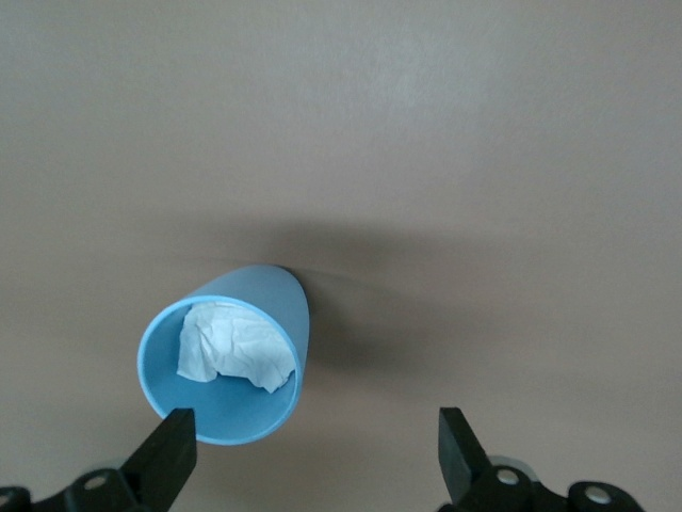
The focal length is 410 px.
- the blue cup near x=236, y=413 horizontal side vs hand: Left
- the blue cup near x=236, y=413 ahead of fingertips along the approach axis: 0.059 metres
